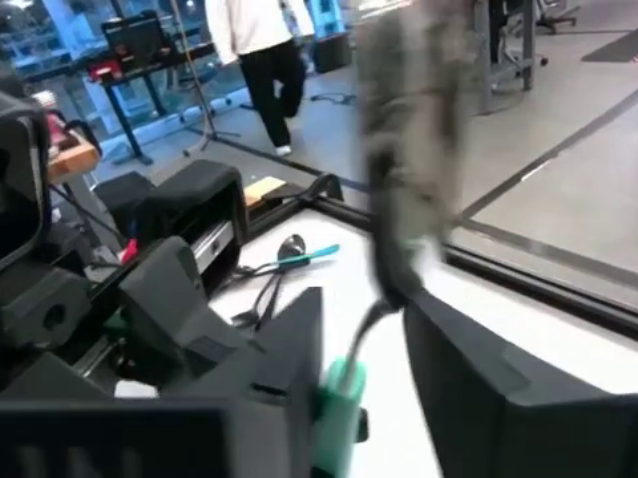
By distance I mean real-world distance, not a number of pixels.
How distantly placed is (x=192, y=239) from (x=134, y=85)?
15.541ft

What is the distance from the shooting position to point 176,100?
4545 millimetres

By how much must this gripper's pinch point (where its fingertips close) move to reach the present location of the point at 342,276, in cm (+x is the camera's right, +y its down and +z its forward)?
(1.5, 2.9, 43.0)

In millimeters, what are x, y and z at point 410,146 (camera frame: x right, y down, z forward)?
(19, -20, 91)

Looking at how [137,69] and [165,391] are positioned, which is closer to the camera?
[165,391]

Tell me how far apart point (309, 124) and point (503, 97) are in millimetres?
1651

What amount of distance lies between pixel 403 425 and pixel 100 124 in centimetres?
461.2

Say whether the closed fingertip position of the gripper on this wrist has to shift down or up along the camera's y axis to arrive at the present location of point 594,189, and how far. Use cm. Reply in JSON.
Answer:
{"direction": "up", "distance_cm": 26.1}

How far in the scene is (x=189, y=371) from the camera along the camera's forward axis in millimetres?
132

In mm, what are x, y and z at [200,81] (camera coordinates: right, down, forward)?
(-1250, -1663, 4602)

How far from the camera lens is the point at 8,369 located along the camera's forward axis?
0.12 metres

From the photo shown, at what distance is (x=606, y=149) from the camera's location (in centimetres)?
233.0

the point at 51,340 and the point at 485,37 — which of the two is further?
the point at 485,37

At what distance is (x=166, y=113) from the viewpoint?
178.63 inches

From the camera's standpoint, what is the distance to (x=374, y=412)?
0.37 metres

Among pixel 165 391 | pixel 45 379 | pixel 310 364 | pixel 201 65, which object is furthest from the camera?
pixel 201 65

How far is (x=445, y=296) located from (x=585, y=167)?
7.280 feet

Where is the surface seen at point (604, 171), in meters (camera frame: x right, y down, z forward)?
(1.472, -0.346, 2.161)

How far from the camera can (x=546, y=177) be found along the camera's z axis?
88.26 inches

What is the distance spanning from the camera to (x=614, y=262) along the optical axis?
161.8cm

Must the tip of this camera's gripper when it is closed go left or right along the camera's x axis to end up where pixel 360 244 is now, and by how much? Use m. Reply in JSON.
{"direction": "right", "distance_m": 0.043}

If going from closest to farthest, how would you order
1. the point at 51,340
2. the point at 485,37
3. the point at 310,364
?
the point at 310,364 < the point at 51,340 < the point at 485,37

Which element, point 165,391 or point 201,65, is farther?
point 201,65

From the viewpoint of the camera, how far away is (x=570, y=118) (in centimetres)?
275.6

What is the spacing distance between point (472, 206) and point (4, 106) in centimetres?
224.5

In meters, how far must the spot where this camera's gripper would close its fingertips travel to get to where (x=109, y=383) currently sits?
0.09

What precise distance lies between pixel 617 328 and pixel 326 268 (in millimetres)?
320
